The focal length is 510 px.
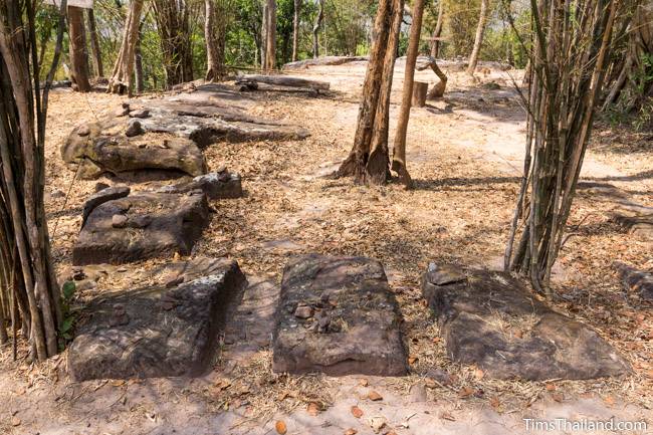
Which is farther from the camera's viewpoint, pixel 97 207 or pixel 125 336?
pixel 97 207

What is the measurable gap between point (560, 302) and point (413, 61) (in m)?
3.26

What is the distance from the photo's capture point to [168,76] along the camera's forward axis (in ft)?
38.5

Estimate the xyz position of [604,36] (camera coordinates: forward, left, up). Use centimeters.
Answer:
(255, -138, 90)

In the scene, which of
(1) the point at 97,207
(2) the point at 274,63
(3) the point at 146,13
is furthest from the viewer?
(2) the point at 274,63

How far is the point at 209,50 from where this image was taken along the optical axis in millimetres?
11180

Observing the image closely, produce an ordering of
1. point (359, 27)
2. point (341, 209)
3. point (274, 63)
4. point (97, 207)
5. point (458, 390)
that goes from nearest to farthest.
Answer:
point (458, 390) < point (97, 207) < point (341, 209) < point (274, 63) < point (359, 27)

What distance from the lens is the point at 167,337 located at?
2.62 m

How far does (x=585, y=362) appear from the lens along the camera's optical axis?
8.25 feet

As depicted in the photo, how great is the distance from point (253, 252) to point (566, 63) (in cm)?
249

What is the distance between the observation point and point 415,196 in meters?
5.32

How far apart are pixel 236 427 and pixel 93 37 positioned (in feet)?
46.7

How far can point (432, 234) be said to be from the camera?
436 cm

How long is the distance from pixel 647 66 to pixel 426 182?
4.95 meters

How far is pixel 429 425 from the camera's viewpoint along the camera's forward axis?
2236 millimetres

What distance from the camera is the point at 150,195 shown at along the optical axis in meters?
4.46

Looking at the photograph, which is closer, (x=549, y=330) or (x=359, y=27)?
(x=549, y=330)

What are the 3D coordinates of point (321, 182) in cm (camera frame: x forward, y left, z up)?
(571, 5, 39)

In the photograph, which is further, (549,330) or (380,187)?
(380,187)

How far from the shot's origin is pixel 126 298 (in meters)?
2.92

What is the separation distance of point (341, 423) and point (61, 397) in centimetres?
133

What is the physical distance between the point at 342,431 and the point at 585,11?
2.36 m

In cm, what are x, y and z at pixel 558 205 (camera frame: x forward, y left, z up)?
(290, -131, 7)
